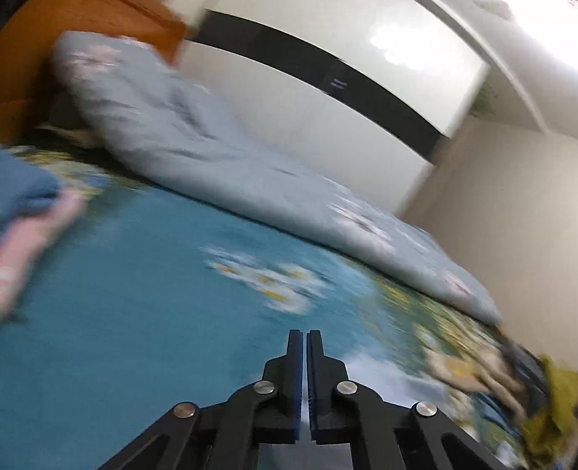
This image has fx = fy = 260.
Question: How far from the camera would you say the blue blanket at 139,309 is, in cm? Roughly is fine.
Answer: Estimated at 25 cm.

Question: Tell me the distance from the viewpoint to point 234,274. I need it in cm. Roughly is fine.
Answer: Roughly 40 cm.

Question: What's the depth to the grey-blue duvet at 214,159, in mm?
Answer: Roughly 641 mm.

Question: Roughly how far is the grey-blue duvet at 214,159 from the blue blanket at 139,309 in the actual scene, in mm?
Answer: Estimated: 483 mm.

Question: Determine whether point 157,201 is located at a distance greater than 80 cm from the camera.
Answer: No.

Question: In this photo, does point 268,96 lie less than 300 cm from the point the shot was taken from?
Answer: Yes.

